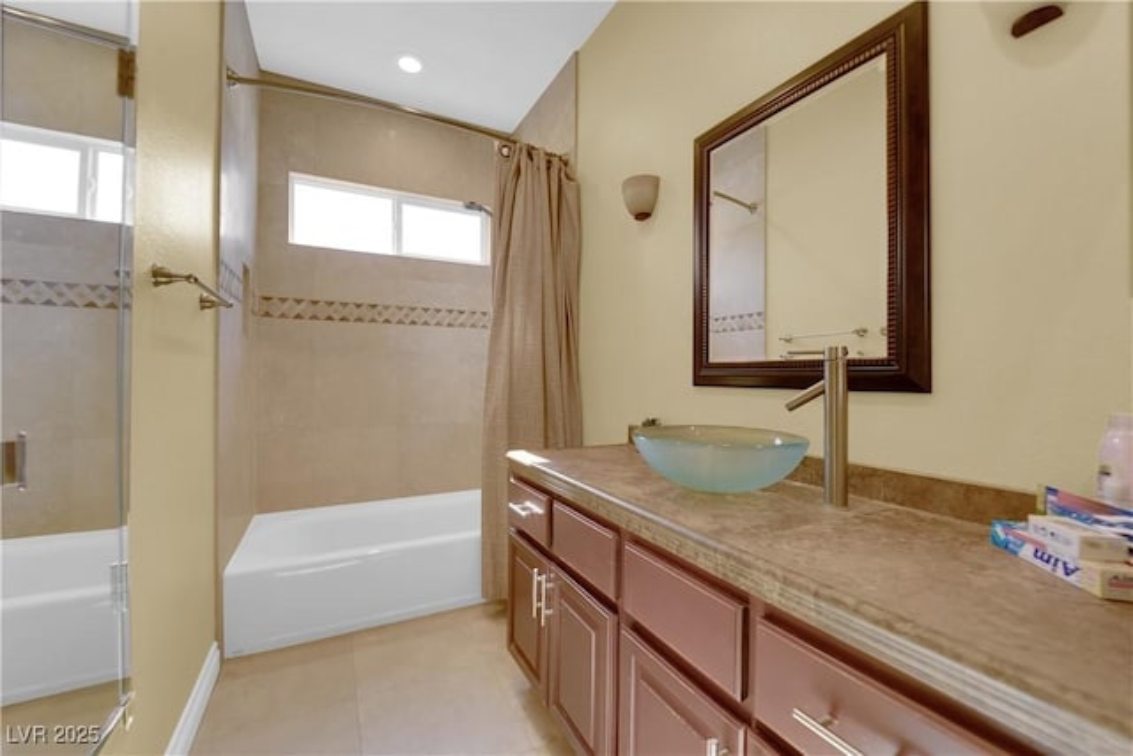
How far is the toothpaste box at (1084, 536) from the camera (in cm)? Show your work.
Opposite edges: (1027, 523), (1129, 556)
Actual size ~ 13.6 cm
Apparent size = sqrt((1129 - 1027)**2 + (556 - 523)**2) = 107 px
Focal length ~ 450 px
Distance from the camera = focal length * actual size / apparent size = 450 * 13.6 / 107 = 57.2 cm
